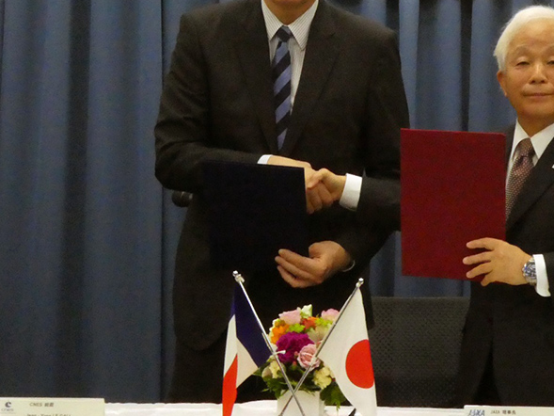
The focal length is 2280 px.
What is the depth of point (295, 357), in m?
4.267
